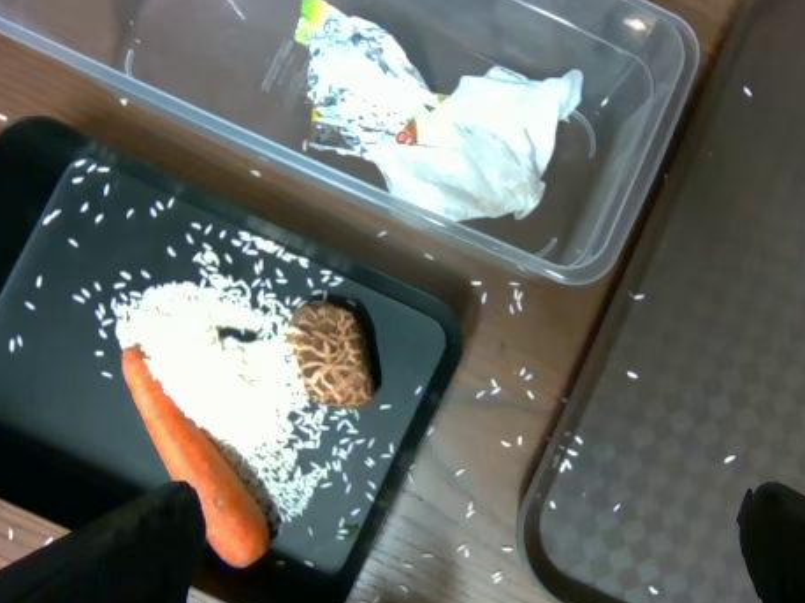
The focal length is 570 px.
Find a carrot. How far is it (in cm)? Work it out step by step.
Location: (197, 466)
Endpoints: (129, 350), (254, 560)
Size in pixels = √((254 − 129)² + (560 − 350)²) = 244 px
True size ≈ 14.0 cm
Distance from the camera = focal length × true size / size in pixels = 570 × 14.0 / 244 = 32.7 cm
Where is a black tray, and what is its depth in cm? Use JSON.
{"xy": [29, 428], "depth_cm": 32.9}
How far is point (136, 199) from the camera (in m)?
0.337
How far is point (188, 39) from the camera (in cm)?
34.2
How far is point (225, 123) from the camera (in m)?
0.301
